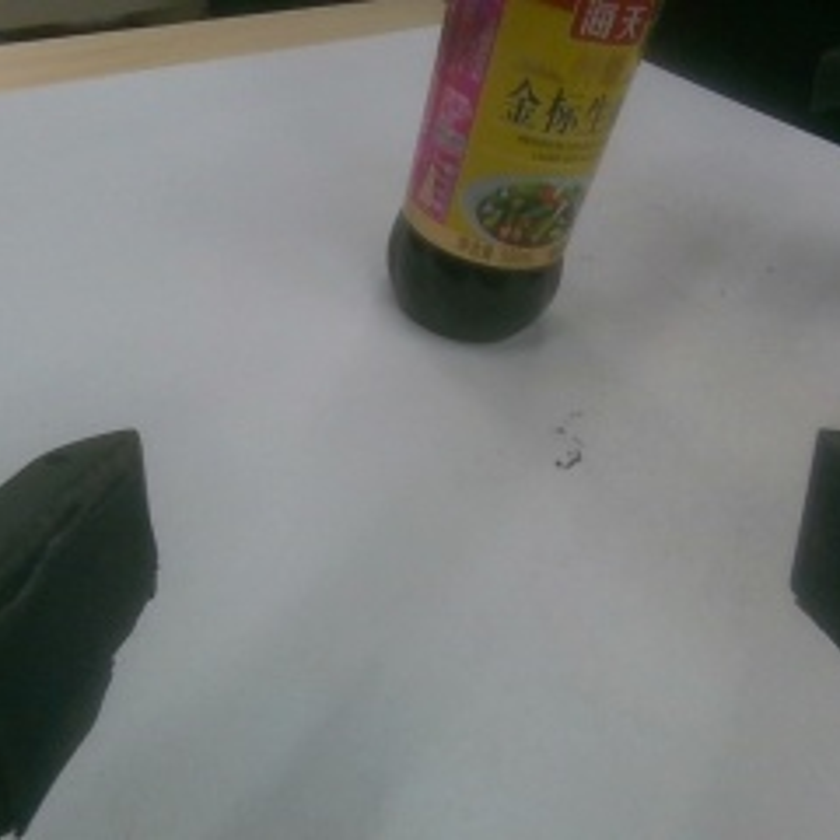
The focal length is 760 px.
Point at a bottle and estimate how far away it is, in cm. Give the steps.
Location: (512, 159)
Endpoints: (421, 120), (588, 182)
Size in pixels = √((588 − 421)² + (182 − 120)²) = 178 px
Real size ≈ 5.7 cm
Distance from the camera = focal length × real size ÷ size in pixels = 760 × 5.7 ÷ 178 = 24.3 cm
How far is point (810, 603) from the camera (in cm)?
9.1
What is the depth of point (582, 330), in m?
0.306
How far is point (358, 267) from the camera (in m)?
0.307
